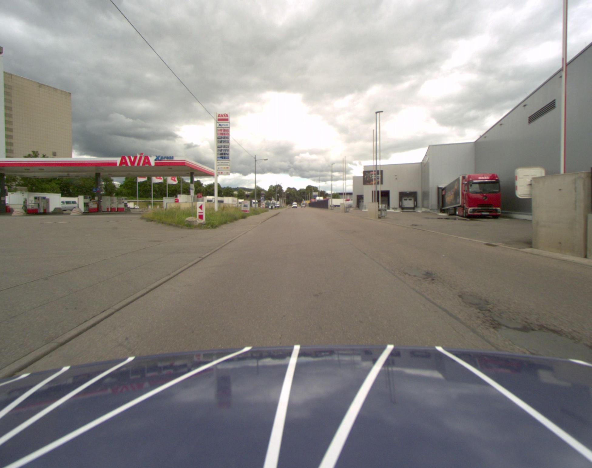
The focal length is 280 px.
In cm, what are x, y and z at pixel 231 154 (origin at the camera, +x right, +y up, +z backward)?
(-624, 775, -2605)

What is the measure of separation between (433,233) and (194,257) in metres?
10.3

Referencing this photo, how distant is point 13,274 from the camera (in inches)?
257

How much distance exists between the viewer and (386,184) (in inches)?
2254

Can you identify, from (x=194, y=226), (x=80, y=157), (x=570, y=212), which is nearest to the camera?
(x=570, y=212)

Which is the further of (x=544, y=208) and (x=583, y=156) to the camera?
(x=583, y=156)

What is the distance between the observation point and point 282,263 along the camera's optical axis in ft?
25.6

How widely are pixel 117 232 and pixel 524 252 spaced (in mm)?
17237

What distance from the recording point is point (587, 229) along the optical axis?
652 centimetres

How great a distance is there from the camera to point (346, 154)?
39.7 meters

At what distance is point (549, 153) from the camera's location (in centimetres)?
1800

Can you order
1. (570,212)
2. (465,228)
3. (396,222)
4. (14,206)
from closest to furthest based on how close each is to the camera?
(570,212)
(465,228)
(396,222)
(14,206)

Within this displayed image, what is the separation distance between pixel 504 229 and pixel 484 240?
3.74 metres

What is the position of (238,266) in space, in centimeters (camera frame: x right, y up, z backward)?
(-156, -85, -767)

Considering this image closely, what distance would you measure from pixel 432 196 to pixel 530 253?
111 ft

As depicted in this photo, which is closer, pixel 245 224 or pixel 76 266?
pixel 76 266

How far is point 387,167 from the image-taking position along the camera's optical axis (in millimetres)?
56711

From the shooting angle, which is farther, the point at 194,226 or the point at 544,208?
the point at 194,226

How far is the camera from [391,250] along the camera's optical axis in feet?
29.2

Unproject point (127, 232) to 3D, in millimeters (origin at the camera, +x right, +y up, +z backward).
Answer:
(-9035, 152, -14876)

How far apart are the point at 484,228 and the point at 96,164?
31.3m

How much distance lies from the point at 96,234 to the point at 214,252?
798cm

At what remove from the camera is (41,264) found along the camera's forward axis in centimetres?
749
